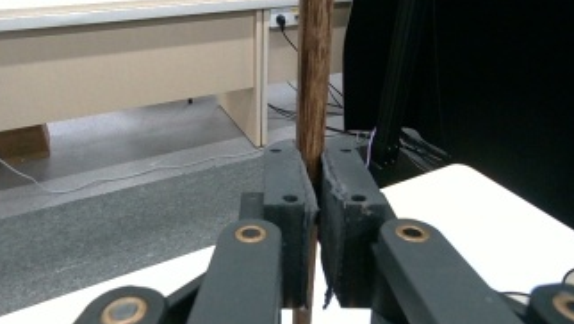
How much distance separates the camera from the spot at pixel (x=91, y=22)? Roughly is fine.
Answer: 1.3 meters
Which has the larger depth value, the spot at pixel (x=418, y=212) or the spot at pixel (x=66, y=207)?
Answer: the spot at pixel (x=66, y=207)
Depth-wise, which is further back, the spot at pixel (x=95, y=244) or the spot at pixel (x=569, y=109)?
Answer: the spot at pixel (x=95, y=244)
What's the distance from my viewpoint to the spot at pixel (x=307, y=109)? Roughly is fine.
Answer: 0.1 meters
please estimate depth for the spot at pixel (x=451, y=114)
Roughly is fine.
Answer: 1.5 meters
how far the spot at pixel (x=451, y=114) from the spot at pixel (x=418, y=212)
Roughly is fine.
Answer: 1.0 meters
